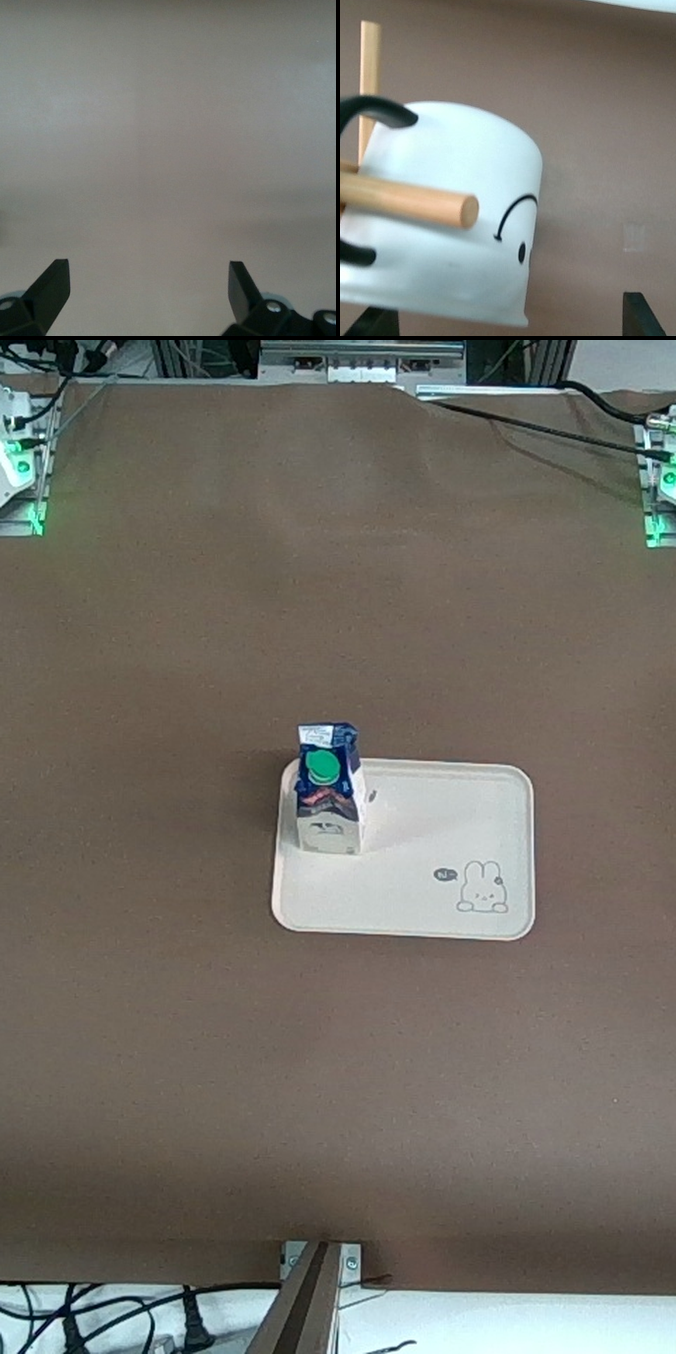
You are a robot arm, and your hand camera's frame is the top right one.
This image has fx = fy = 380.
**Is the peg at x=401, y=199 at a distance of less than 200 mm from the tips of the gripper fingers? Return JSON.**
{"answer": true}

